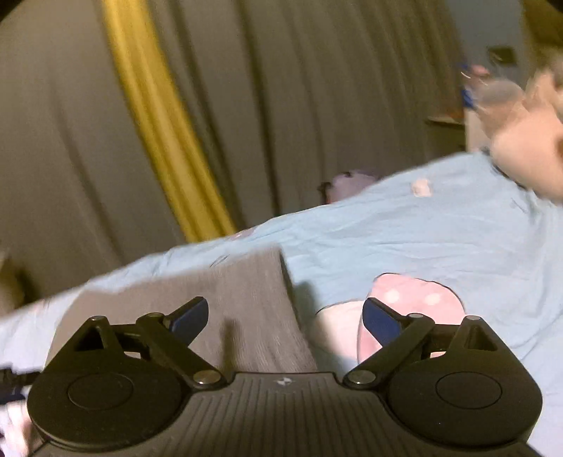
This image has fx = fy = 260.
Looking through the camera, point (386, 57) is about 90 centimeters away.
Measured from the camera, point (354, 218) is 42 centimeters away.
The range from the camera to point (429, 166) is 49 centimeters.
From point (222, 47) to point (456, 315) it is 116 centimeters.
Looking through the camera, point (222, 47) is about 85 centimeters away.
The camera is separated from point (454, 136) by 90 centimeters.
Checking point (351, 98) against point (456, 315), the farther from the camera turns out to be point (351, 98).
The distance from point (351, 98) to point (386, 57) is 28 centimeters.
